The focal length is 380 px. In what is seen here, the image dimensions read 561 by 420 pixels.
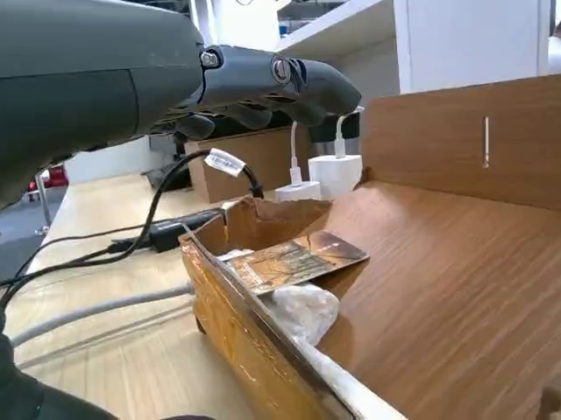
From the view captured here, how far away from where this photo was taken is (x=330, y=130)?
609mm

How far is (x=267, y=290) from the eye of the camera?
18.8 cm

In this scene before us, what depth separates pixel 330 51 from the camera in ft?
1.937

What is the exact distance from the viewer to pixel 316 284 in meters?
0.199
